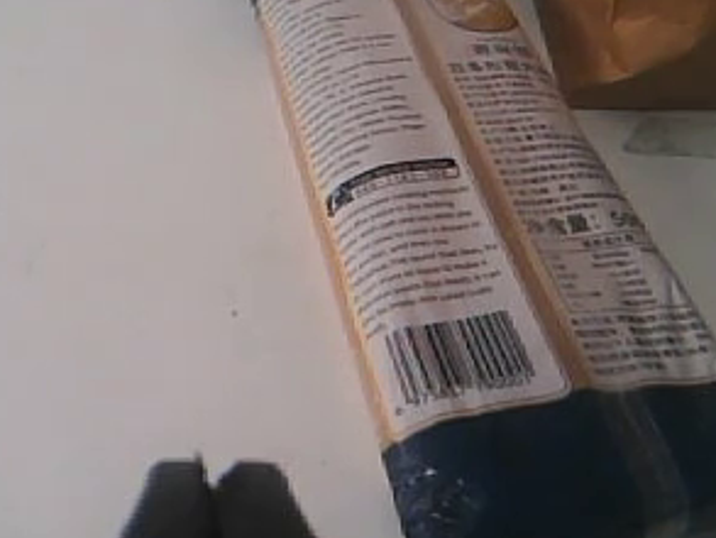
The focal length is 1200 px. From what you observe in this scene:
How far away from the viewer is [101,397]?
0.306 m

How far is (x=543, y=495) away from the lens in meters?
0.270

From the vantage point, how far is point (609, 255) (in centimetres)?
32.0

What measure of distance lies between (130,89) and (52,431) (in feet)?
0.496

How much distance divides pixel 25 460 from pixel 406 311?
10.1cm

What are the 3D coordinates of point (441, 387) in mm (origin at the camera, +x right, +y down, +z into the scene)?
(19, 28, 289)

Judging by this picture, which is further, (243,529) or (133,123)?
(133,123)

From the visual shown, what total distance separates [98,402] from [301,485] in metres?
0.057

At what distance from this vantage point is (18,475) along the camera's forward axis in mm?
286

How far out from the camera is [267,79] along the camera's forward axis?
16.40 inches

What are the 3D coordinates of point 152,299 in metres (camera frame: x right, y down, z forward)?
(-0.057, 0.009, 0.333)

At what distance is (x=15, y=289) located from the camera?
0.332m

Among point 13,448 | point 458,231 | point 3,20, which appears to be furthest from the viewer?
point 3,20

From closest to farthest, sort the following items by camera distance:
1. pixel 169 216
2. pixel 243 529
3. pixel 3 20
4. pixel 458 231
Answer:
pixel 243 529 → pixel 458 231 → pixel 169 216 → pixel 3 20

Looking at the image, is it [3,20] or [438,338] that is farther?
[3,20]

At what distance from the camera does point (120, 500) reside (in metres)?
0.283

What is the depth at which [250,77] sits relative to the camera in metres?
0.416

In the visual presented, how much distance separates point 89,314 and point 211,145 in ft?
0.276

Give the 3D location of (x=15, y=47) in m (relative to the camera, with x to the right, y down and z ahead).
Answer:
(-0.123, -0.080, 0.422)

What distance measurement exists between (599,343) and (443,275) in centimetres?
4.1

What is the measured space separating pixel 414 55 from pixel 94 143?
0.349ft

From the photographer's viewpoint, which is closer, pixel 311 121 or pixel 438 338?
pixel 438 338

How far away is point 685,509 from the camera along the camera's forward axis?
27.1 centimetres
